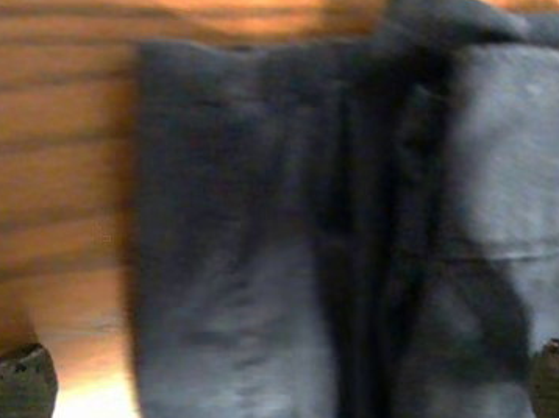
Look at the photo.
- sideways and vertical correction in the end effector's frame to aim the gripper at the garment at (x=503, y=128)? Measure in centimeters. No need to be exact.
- You'd move 5 centimeters to the right and 3 centimeters up.
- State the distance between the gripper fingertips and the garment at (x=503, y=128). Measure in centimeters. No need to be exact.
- 8 centimeters in a straight line.
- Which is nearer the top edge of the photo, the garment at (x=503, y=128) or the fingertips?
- The garment at (x=503, y=128) is nearer the top of the photo than the fingertips.
